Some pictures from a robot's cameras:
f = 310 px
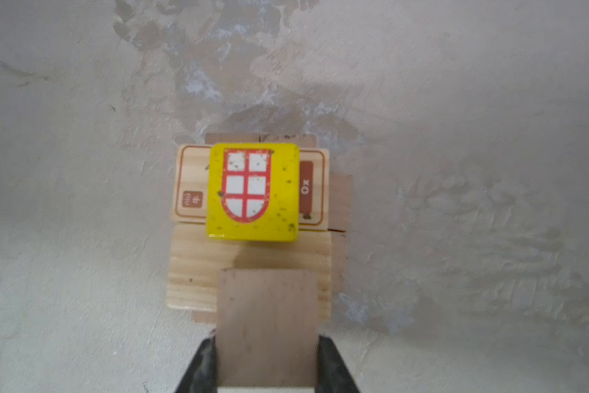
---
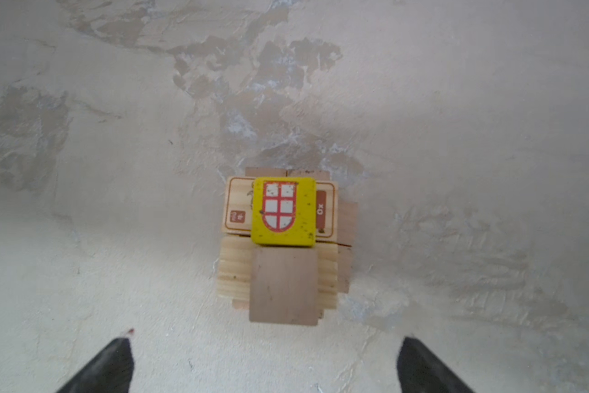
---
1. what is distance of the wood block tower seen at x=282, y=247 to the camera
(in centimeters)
14.1 cm
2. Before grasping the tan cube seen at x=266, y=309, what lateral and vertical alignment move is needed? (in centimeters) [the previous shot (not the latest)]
right by 0.1 cm; up by 1.7 cm
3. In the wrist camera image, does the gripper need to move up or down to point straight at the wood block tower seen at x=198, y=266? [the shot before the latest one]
up
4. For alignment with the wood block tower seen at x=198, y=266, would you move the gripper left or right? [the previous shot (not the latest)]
left
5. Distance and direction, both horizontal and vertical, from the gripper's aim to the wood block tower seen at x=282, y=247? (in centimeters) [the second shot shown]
right by 0.9 cm; up by 0.0 cm
